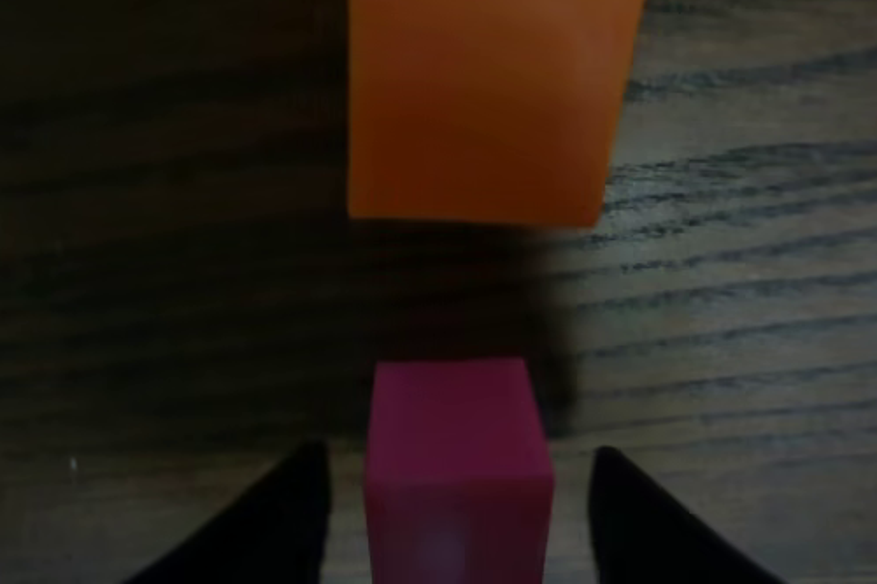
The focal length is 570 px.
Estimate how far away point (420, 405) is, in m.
0.087
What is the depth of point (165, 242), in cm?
8.5
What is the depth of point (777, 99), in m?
0.080
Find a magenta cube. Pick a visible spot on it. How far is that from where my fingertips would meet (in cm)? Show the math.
Where the fingertips would meet: pixel (453, 480), depth ≈ 9.6 cm
Magenta cube: pixel (456, 477), depth ≈ 7.4 cm
Ahead = object depth - fingertip depth = 7.4 - 9.6 = -2.2 cm
Right of the fingertips ≈ 0.0 cm
Down from the fingertips ≈ -0.9 cm
Straight-line distance = √(ahead² + right² + down²) = √((-2.2)² + 0.0² + (-0.9)²) = 2.4 cm
